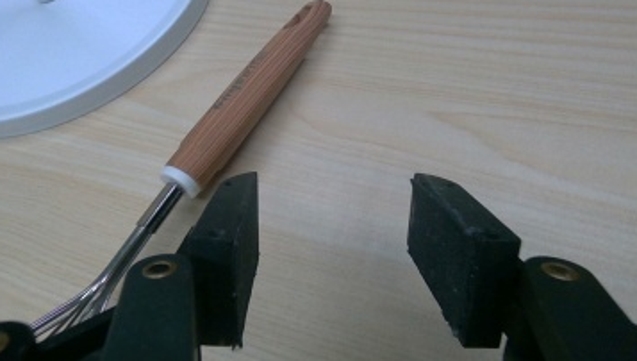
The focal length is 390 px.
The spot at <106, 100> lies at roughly 20.0 cm from the camera.
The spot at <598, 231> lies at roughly 14.4 cm from the camera.
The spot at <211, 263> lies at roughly 7.1 cm from the camera.
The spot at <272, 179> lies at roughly 16.9 cm from the camera.
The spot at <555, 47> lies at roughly 18.6 cm from the camera.
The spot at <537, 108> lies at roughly 17.1 cm from the camera.
